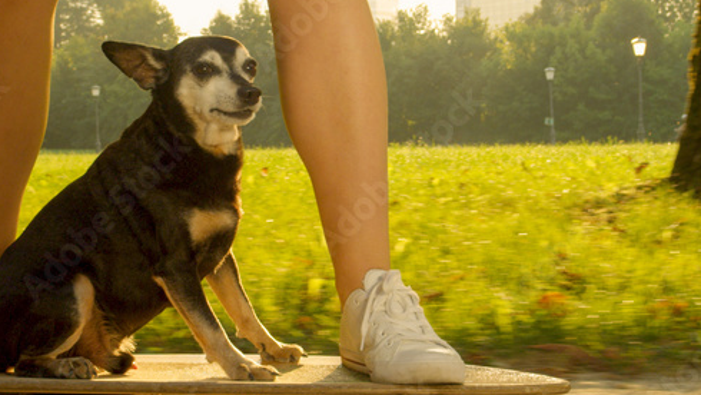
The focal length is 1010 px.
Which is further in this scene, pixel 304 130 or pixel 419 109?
pixel 419 109

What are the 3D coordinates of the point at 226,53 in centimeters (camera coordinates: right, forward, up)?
(-34, 276, 40)

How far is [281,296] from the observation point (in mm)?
4772

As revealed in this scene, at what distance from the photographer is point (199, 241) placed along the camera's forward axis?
2.46 metres

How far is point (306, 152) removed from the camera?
2.54 meters

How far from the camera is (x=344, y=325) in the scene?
241 cm

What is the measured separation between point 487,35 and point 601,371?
232ft

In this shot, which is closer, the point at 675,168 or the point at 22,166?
the point at 22,166

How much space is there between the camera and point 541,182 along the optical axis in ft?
36.1

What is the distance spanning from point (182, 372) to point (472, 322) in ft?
6.21

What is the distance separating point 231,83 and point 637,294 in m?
2.68

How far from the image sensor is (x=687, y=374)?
3.44 meters

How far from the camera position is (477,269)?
5443 mm

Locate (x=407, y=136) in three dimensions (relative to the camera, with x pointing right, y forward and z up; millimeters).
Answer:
(3568, 65739, 3930)

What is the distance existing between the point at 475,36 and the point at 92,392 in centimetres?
7083

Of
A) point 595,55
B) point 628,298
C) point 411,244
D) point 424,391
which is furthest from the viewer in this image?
point 595,55

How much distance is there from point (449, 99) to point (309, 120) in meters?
68.4

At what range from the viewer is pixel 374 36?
2.59 m

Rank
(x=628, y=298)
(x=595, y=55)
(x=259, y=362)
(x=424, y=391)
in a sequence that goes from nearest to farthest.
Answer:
(x=424, y=391)
(x=259, y=362)
(x=628, y=298)
(x=595, y=55)

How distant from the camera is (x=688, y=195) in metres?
8.00

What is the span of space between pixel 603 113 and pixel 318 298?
66.0 meters

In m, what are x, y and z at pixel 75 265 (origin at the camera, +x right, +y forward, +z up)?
(-0.66, 2.40, -0.17)

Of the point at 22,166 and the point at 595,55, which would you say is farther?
the point at 595,55
